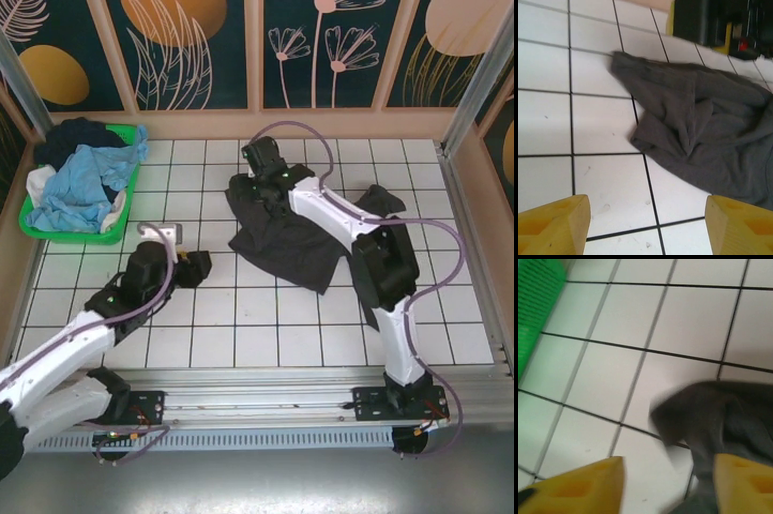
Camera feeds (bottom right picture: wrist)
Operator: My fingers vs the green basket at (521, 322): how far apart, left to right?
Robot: From here, 20.9 centimetres left.
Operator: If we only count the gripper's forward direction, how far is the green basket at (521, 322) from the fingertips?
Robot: Still 24.2 centimetres.
